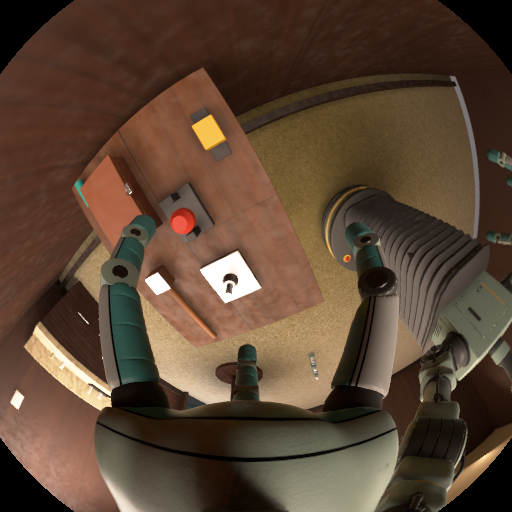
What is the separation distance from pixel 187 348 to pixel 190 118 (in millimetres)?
2102

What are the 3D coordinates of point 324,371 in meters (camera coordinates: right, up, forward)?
(0.951, -1.603, 2.169)

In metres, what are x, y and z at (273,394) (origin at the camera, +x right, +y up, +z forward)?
(0.281, -2.228, 2.470)

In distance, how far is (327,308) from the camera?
158.6cm

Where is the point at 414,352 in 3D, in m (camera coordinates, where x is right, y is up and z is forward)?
(2.970, -1.808, 2.328)

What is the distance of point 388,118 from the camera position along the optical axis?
2.799 ft

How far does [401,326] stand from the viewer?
185.0 centimetres

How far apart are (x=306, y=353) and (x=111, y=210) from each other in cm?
218.5

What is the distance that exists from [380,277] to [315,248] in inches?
51.19

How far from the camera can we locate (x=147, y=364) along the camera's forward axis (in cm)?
4.4

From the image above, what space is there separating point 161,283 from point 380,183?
4.700 ft

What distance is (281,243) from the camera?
43.7 centimetres

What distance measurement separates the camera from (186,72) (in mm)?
292

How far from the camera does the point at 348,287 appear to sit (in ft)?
4.875

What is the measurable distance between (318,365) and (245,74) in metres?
2.740

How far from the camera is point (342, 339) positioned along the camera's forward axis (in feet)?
6.004

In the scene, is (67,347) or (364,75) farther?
(67,347)

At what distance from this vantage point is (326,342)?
1831mm

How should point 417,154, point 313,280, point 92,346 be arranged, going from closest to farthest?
point 313,280 < point 417,154 < point 92,346

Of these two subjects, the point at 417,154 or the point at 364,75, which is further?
the point at 417,154

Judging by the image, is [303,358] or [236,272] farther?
[303,358]

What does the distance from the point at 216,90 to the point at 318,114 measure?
3.078 feet

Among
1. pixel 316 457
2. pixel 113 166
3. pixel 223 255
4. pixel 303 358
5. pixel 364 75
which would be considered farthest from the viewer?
pixel 303 358
